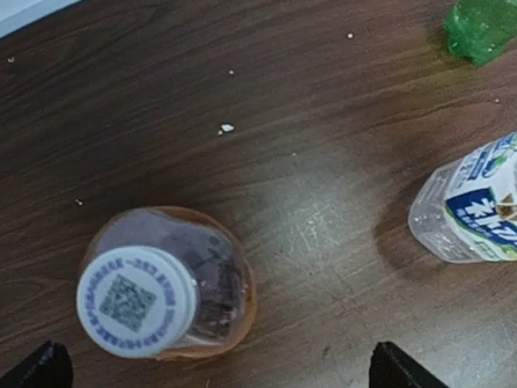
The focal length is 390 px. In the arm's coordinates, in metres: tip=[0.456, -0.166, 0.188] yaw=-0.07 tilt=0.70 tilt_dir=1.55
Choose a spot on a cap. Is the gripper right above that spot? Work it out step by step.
Cap: at (138, 293)
Going straight down, the gripper lands at: (224, 344)
Offset right in the image ≈ -0.020 m
Offset up in the image ≈ 0.020 m
Image right, in the arm's axes = (cos(yaw), sin(yaw)) = (cos(-0.07), sin(-0.07)) = (0.998, -0.070)
Image up, in the arm's axes = (-sin(yaw), cos(yaw)) = (0.070, 0.998)
Move = offset right * image right + offset up * image up = -0.020 * (0.998, -0.070) + 0.020 * (0.070, 0.998) = (-0.019, 0.021) m
New position = tip + move = (0.456, -0.166) + (-0.019, 0.021) = (0.437, -0.145) m
Distance to move = sqrt((-0.019)^2 + 0.021^2) = 0.028 m
Lined up (within 0.02 m)? 0.028 >= 0.02, so no
